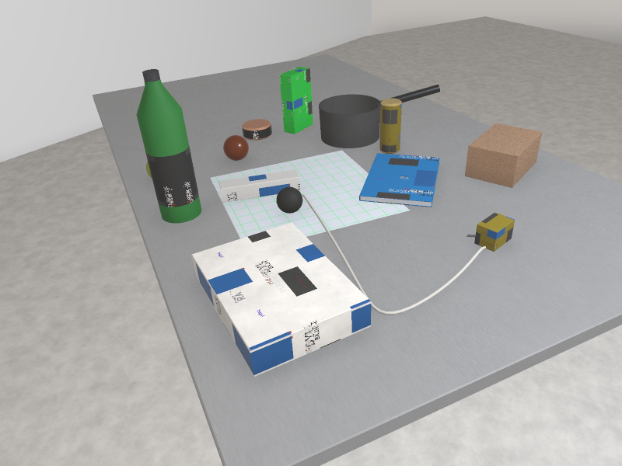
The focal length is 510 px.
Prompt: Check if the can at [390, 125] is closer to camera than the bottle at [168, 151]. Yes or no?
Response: No.

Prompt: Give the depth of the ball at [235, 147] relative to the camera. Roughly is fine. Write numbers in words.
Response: One hundred thirty-one centimetres.

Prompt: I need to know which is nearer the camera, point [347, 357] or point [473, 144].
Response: Point [347, 357].

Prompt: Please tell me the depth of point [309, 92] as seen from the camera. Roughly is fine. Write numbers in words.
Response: One hundred forty-nine centimetres.

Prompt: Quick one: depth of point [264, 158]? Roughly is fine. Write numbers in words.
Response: One hundred thirty-six centimetres.

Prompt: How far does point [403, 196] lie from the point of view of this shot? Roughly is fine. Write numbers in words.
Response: One hundred twelve centimetres.

